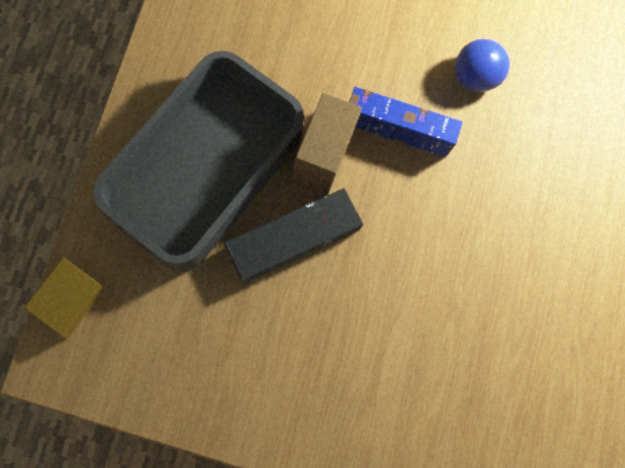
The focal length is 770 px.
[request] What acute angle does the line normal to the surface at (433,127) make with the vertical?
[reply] ~1 deg.
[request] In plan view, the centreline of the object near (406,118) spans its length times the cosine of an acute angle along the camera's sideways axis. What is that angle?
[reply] ~19 deg.
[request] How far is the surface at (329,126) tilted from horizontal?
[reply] ~0 deg.
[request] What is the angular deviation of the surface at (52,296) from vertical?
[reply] ~90 deg.
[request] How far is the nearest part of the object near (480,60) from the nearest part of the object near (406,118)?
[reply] ~48 millimeters.
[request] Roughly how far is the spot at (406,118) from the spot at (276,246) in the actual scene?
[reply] ~190 millimeters.
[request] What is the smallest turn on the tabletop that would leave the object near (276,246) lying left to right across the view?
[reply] ~26 deg.
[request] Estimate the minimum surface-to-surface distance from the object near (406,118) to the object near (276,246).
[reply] ~77 millimeters.
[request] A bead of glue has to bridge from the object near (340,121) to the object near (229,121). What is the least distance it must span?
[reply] ~8 millimeters.
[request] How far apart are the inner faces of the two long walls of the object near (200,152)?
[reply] ~114 millimeters.
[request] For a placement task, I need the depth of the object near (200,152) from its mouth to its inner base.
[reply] ~44 millimeters.
